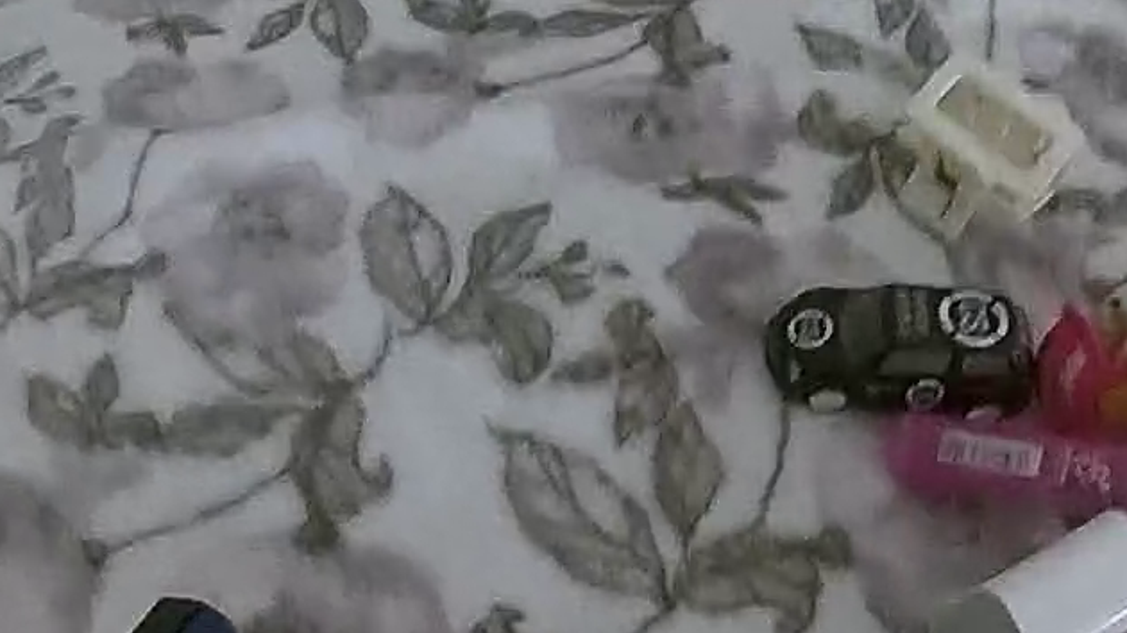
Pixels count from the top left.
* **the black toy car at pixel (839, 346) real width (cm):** 3.2
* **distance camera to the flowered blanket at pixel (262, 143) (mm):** 332
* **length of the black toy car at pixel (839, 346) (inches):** 2.8
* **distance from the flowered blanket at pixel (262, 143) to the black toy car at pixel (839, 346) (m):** 0.193
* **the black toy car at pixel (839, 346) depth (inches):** 11.4
